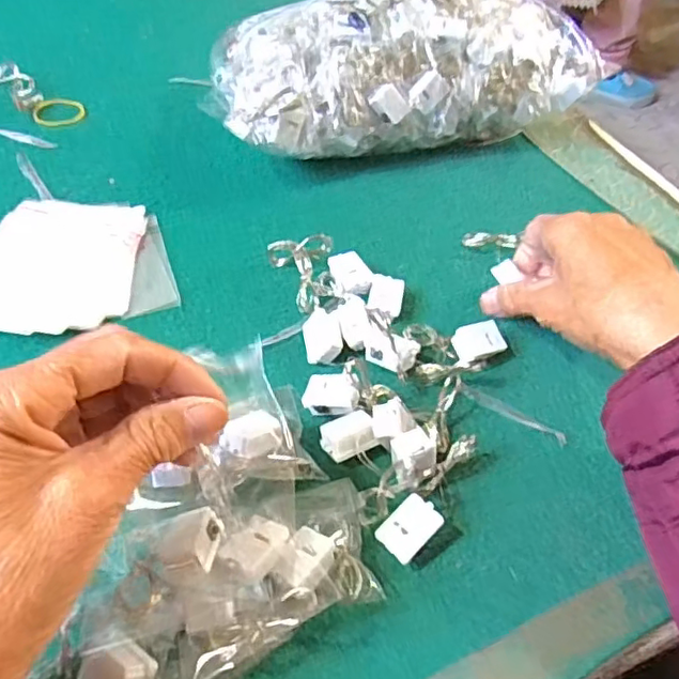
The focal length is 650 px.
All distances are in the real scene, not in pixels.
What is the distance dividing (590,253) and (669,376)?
8.4cm

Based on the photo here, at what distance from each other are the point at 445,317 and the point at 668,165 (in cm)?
126.7

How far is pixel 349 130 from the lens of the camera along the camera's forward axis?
18.07 inches

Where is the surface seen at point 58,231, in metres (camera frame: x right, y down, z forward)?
(-0.178, -0.069, 0.415)

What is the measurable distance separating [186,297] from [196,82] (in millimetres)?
243

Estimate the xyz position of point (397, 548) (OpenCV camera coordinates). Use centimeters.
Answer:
(2.6, 9.3, 29.0)

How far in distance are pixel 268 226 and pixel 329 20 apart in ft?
0.508

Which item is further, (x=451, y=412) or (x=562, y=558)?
(x=451, y=412)

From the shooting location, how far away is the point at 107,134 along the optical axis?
499mm

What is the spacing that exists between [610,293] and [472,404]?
9.4cm

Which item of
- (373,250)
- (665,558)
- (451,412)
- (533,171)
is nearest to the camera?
(665,558)

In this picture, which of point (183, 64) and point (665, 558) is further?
point (183, 64)

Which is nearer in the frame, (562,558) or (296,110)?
(562,558)

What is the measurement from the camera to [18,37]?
595 millimetres

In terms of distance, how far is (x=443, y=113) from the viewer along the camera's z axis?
18.66 inches

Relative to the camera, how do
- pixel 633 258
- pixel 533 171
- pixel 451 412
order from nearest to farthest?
pixel 633 258
pixel 451 412
pixel 533 171

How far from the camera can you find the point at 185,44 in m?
0.599

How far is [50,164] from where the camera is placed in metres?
0.468

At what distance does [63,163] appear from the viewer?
1.539 feet

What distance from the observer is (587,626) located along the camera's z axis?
28.4 centimetres

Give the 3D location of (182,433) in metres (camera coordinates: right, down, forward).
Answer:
(-0.056, 0.033, 0.233)

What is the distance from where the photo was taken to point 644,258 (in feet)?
1.027

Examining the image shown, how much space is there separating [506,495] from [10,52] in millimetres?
557
